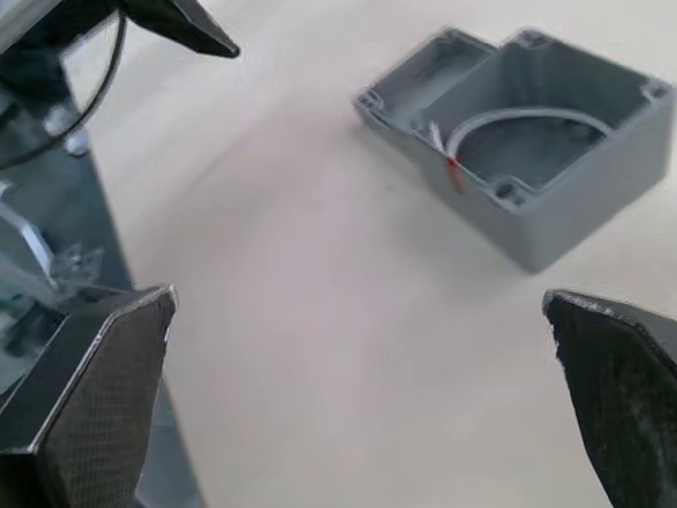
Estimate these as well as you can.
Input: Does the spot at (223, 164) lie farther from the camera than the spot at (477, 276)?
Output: Yes.
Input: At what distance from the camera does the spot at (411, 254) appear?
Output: 24.7 cm.
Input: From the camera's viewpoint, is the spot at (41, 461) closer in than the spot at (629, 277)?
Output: Yes.
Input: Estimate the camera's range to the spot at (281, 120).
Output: 35.5 cm.
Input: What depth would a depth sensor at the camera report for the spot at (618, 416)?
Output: 7.9 cm.
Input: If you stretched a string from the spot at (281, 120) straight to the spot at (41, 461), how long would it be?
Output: 31.9 cm.
